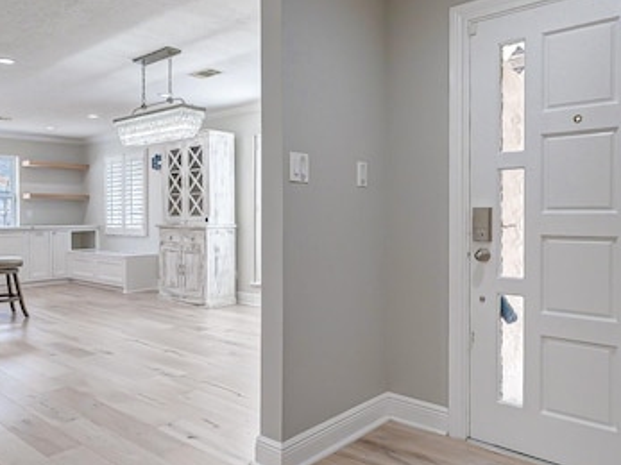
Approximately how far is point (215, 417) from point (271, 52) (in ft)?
6.39

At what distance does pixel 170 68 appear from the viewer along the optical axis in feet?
15.3

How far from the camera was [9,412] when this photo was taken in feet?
9.15

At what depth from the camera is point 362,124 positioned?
264cm

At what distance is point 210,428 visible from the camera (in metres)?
2.65

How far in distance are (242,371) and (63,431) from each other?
1362mm

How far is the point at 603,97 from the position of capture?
218cm

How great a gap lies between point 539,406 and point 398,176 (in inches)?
51.1

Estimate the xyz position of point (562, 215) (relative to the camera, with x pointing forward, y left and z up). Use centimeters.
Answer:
(229, -109, 7)

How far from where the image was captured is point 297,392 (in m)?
2.28

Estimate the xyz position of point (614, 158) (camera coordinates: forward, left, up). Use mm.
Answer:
(2162, -1238, 304)

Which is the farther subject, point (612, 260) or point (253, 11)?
point (253, 11)

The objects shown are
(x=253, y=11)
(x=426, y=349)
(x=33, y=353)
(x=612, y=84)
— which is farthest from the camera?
(x=33, y=353)

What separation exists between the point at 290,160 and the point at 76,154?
8.05 metres

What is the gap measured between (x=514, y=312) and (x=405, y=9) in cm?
165

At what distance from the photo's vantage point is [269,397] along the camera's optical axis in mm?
2224

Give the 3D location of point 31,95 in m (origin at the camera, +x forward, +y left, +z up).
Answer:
(5.59, 3.20, 1.56)

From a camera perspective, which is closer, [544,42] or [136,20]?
[544,42]

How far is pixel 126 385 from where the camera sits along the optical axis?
10.8 feet

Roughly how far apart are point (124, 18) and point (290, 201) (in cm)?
218

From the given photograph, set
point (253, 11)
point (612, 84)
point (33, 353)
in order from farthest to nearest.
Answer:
point (33, 353) > point (253, 11) > point (612, 84)

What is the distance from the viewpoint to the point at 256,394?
3.17 metres
